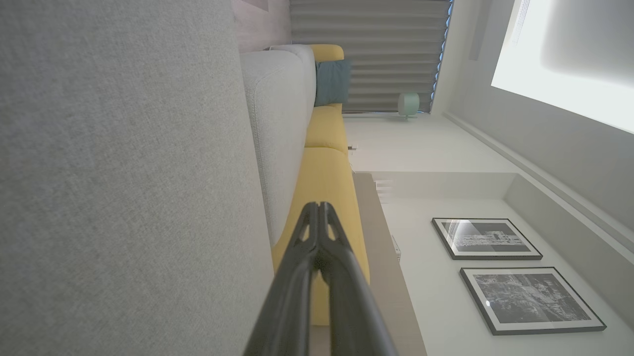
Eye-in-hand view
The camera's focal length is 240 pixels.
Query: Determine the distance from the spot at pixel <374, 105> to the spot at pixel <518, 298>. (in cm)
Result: 306 centimeters.
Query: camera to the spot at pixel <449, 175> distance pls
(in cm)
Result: 211 centimeters.
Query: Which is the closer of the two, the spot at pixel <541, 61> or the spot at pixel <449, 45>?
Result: The spot at pixel <541, 61>.
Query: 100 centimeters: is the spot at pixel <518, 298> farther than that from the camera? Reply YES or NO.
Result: YES.
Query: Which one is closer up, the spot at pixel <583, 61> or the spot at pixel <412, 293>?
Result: The spot at pixel <412, 293>.
